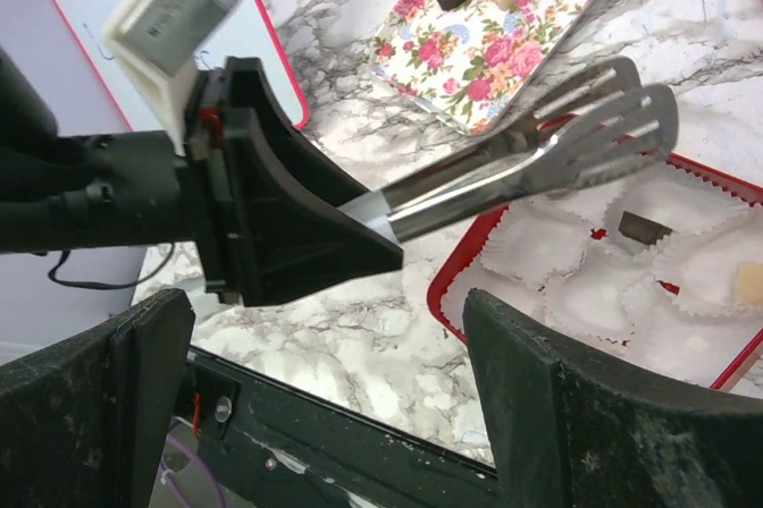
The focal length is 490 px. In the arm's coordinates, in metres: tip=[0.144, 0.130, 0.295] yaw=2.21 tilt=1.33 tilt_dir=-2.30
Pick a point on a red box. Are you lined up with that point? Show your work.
Red box: pixel (755, 195)
Spot straight below the gripper: (592, 379)
Offset right in the image ≈ 0.118 m
Offset up in the image ≈ 0.092 m
Image right, in the arm's axes = (cos(yaw), sin(yaw)) = (cos(2.21), sin(2.21)) = (-0.597, 0.803)
Image up, in the arm's axes = (-sin(yaw), cos(yaw)) = (-0.803, -0.597)
Move = offset right · image right + offset up · image up = 0.118 · (-0.597, 0.803) + 0.092 · (-0.803, -0.597) = (-0.144, 0.040) m
Target = tip + move = (0.144, 0.130) + (-0.144, 0.040) = (0.000, 0.170) m
Length of the move = √((-0.144)² + 0.040²) = 0.149 m
Lined up (within 0.02 m)? 0.149 ≥ 0.02, so no
